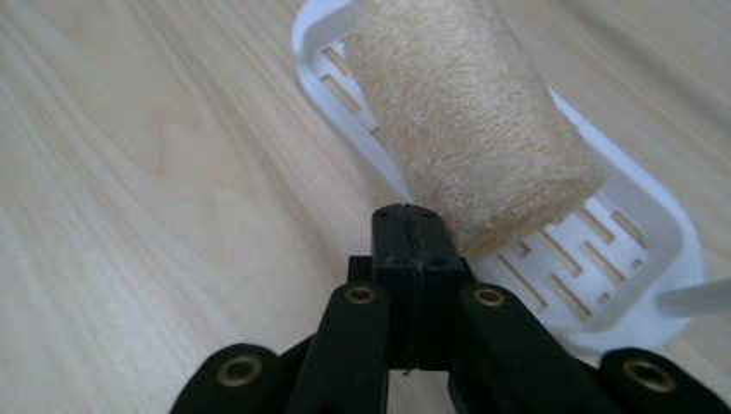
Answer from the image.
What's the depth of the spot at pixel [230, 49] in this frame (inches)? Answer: 6.2
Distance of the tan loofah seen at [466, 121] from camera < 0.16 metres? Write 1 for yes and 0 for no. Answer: 1
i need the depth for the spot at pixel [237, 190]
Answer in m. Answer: 0.135
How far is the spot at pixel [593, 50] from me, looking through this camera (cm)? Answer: 16.1
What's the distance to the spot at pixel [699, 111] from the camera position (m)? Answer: 0.151
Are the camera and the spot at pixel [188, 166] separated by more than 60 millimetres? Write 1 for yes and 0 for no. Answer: 1
